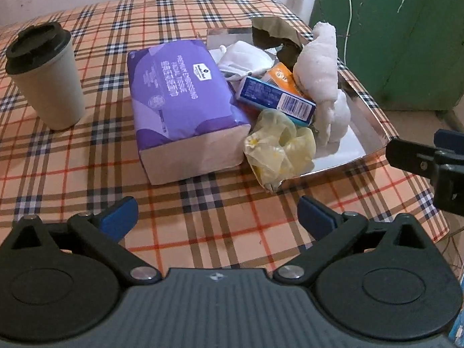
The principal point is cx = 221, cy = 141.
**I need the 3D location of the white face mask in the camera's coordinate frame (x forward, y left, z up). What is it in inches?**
(11.7, -1.1, 4.1)

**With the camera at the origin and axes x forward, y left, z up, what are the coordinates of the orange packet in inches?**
(10.9, -2.8, 2.9)

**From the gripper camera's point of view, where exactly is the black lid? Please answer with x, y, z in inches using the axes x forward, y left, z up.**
(7.1, 6.9, 3.6)

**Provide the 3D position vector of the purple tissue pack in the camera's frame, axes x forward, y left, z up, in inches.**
(8.3, 1.4, 1.4)

